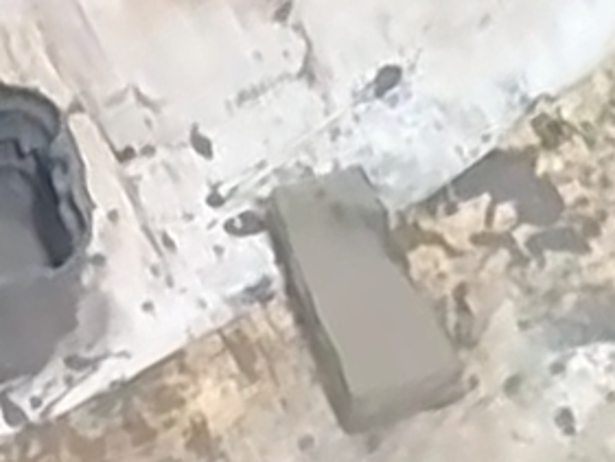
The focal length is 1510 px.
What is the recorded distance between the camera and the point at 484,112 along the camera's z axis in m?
0.47

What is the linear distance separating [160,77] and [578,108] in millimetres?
127

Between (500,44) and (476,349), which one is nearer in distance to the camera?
(476,349)

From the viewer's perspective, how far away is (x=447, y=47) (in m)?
0.48

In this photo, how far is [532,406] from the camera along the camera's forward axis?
421 mm

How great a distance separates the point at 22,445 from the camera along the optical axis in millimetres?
410

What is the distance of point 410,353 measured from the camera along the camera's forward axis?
0.40 m

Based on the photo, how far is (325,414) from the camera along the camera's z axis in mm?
419

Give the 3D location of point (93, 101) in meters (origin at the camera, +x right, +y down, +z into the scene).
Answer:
(-0.066, -0.040, 0.465)

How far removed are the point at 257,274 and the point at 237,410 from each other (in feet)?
0.14

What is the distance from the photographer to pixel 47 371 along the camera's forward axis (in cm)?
41.8

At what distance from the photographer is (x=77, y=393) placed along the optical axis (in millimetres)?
415

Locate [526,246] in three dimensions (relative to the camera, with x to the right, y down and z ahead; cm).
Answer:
(6.3, 0.5, 44.7)

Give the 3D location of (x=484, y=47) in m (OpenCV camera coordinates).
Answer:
(0.054, -0.056, 0.473)

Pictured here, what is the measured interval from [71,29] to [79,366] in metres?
0.12

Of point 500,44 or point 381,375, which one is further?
point 500,44

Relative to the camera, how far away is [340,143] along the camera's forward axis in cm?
46.4

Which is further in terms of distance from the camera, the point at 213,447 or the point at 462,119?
the point at 462,119

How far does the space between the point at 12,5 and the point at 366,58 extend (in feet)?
0.37

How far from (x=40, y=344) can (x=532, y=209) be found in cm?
14.9
